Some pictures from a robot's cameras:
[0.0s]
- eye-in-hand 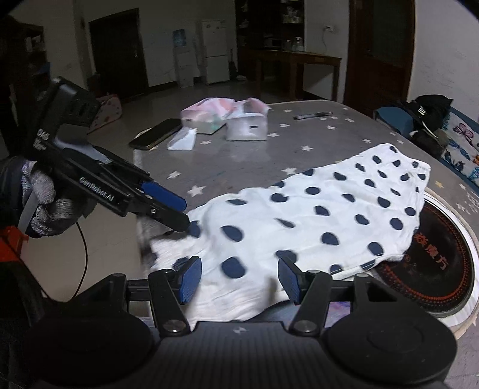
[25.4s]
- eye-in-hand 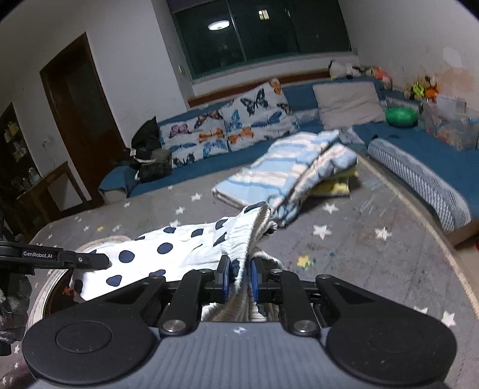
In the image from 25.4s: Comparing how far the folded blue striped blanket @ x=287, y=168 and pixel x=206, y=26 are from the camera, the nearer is the folded blue striped blanket @ x=287, y=168.
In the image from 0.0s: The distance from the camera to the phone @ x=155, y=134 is 498 millimeters.
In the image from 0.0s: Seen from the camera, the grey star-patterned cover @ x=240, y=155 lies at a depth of 408 millimeters.
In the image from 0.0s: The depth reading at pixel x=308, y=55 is 1907 millimeters.
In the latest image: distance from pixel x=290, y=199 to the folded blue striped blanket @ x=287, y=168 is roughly 57 millimeters
